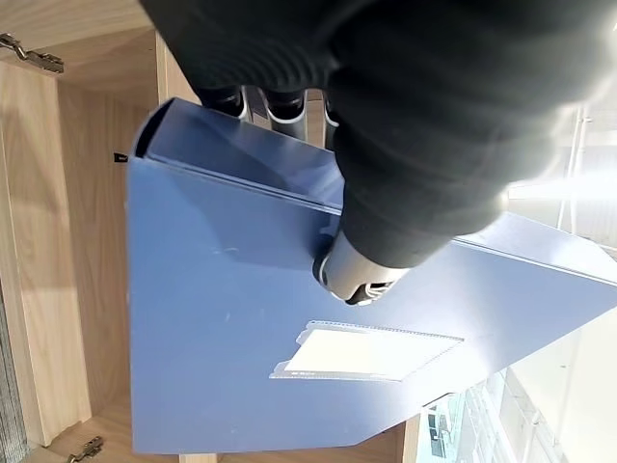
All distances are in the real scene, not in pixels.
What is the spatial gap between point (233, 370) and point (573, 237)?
0.715ft

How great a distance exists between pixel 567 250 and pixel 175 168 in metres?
0.19

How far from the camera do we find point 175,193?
94 mm

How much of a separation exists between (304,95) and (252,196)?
0.06 m

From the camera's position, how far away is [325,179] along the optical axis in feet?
0.37

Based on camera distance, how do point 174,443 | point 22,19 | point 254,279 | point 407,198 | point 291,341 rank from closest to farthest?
1. point 407,198
2. point 254,279
3. point 291,341
4. point 174,443
5. point 22,19

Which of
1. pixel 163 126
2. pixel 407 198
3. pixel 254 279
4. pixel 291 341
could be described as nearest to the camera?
pixel 407 198

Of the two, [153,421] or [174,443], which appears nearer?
[153,421]

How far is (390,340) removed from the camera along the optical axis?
17.8 cm

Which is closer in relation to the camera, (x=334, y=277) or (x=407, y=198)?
(x=407, y=198)

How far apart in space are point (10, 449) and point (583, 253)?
0.98m

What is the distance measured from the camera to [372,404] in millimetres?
265

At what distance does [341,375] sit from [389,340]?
53mm

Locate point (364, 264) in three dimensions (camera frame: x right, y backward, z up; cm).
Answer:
(1.4, -8.9, -0.5)

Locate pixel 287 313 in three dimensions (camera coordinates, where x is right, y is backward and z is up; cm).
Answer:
(-1.4, -14.4, -3.1)

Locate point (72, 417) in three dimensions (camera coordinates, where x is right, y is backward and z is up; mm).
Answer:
(-559, -689, -388)

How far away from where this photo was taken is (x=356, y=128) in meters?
0.06

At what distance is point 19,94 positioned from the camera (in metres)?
0.56

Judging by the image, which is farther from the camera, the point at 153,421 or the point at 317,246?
the point at 153,421

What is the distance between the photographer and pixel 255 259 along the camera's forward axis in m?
0.12

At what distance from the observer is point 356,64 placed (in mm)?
54

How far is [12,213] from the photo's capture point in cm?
56.7

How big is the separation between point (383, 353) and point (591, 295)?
121 millimetres
